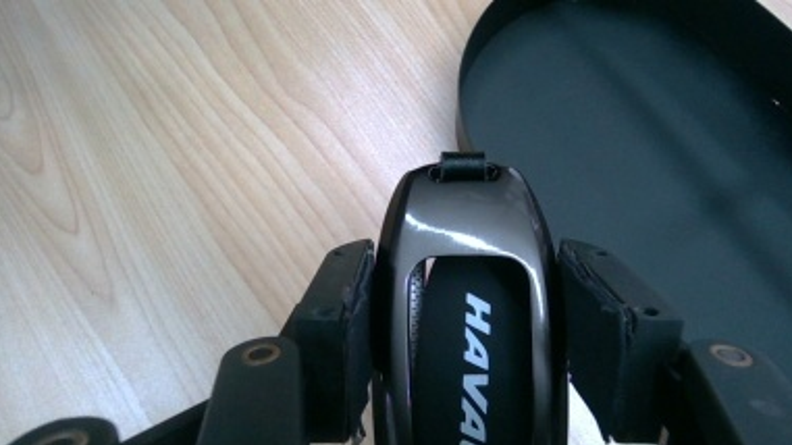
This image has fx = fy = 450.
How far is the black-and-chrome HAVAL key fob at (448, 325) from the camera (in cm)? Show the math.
Actual size ≈ 3.4 cm
Edge pixels: (373, 325), (549, 325)
Size in pixels = 549 - 373 = 176 px
Distance from the camera = focal length · actual size / size in pixels = 450 · 3.4 / 176 = 8.7 cm
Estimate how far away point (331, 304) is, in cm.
7.5
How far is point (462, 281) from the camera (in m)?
0.09
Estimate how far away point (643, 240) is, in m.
0.21
